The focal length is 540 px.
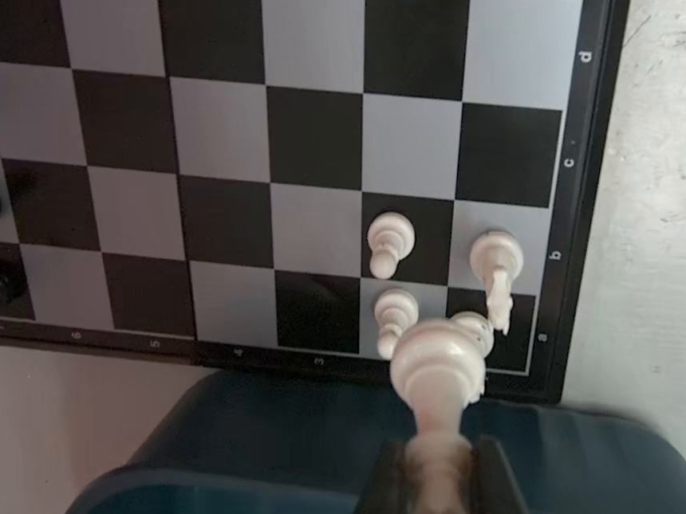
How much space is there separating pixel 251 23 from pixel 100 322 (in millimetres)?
129

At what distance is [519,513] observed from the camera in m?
0.074

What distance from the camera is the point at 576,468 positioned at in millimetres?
185

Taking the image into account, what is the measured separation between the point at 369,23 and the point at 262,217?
7.4 centimetres

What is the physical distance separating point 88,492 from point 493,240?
149 millimetres

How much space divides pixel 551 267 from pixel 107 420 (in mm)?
214

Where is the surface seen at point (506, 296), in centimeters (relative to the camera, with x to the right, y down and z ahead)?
(4.9, 1.0, 15.5)

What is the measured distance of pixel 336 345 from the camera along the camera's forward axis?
213mm

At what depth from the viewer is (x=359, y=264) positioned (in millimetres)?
195

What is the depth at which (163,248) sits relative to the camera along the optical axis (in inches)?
8.28

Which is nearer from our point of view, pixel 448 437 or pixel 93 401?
pixel 448 437

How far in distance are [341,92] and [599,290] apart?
4.74 inches

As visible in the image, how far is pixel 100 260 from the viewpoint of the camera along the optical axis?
0.718 ft

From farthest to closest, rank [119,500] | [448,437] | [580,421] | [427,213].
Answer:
[119,500]
[580,421]
[427,213]
[448,437]

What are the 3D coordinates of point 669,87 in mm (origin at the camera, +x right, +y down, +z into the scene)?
(109, -53, 158)

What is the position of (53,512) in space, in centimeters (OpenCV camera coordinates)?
(-14.0, 11.6, 31.8)

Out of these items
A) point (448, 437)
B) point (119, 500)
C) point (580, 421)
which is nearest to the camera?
point (448, 437)

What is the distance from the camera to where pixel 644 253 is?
186 mm

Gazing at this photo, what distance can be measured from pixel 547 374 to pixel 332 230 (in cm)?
9.5

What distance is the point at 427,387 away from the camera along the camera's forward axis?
0.357 ft

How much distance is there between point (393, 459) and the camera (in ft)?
0.304

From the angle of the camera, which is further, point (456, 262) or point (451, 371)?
point (456, 262)

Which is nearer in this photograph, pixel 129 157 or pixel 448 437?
pixel 448 437
